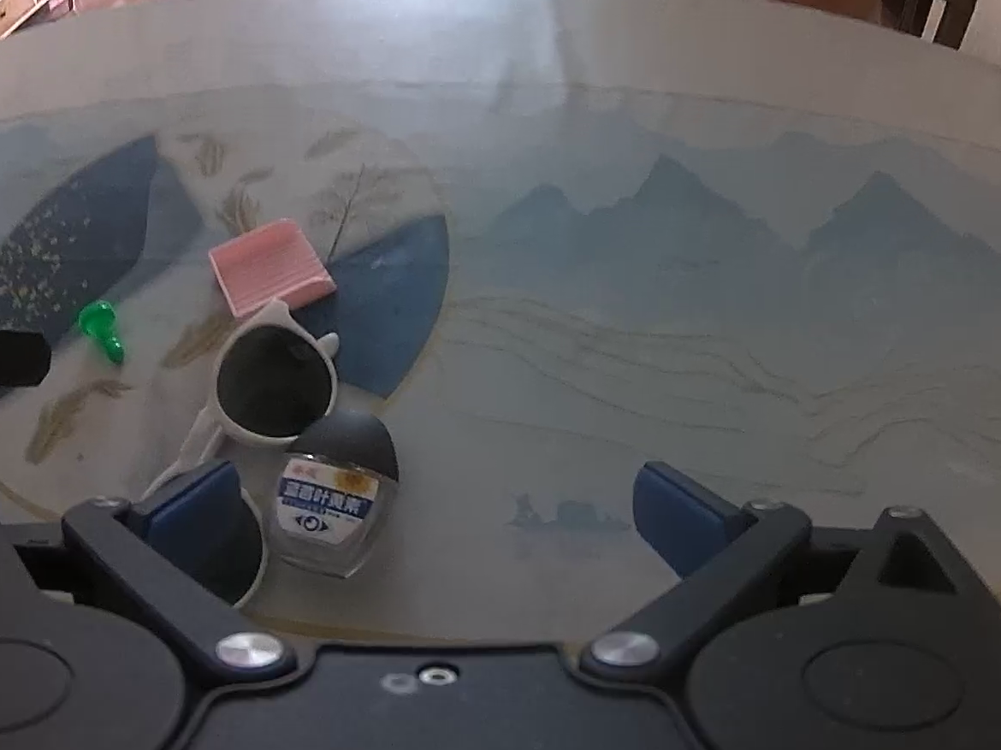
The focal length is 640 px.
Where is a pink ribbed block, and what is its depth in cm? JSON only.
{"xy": [270, 268], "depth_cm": 25.1}
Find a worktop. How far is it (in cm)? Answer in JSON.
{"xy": [625, 146], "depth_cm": 30.3}
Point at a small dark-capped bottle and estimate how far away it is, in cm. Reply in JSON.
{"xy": [334, 497], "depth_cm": 18.0}
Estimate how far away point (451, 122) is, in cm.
32.1
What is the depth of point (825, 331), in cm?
22.6
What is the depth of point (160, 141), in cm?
33.0
